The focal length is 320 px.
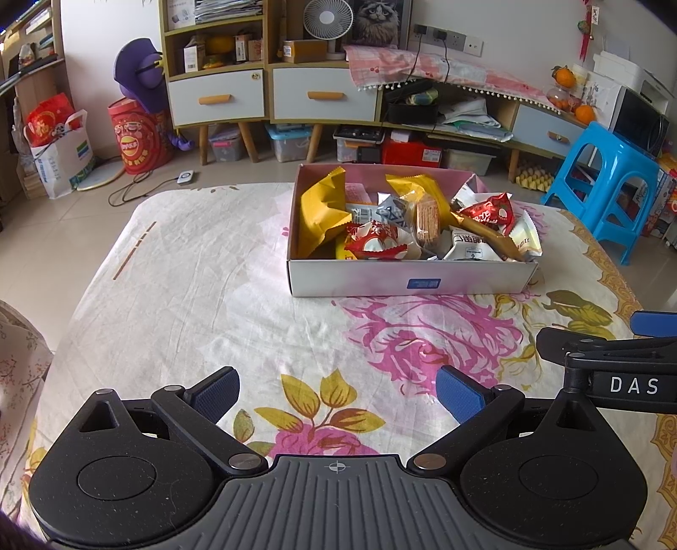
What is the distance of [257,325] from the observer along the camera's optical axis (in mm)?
278

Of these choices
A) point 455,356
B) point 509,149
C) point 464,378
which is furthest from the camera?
point 509,149

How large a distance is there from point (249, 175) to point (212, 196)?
762 mm

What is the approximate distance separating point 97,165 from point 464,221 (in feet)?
5.822

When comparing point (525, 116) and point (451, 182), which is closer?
point (451, 182)

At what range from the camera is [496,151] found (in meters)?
1.101

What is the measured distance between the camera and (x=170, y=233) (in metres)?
0.358

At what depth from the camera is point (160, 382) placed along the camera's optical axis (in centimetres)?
23.1

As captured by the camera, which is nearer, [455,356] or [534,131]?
[455,356]

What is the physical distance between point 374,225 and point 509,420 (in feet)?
0.737

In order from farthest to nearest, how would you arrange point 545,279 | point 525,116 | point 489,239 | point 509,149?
1. point 509,149
2. point 525,116
3. point 545,279
4. point 489,239

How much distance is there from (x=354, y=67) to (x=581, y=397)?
1110mm

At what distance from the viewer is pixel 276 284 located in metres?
0.311

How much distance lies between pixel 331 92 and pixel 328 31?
0.863ft

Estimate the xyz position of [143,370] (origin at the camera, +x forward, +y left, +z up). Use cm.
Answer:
(23.6, 17.3, -6.9)

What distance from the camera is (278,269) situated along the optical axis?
32.4 centimetres

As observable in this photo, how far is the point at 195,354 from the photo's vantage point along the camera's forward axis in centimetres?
25.3

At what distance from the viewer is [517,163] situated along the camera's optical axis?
1131mm

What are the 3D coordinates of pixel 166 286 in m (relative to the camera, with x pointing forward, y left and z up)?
(0.302, 0.184, 0.007)

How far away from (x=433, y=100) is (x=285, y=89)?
1.687 feet

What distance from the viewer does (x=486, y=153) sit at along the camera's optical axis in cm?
111.0

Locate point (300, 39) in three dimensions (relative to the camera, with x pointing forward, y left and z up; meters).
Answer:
(0.870, 0.139, 0.923)

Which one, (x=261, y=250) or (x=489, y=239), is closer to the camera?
(x=489, y=239)
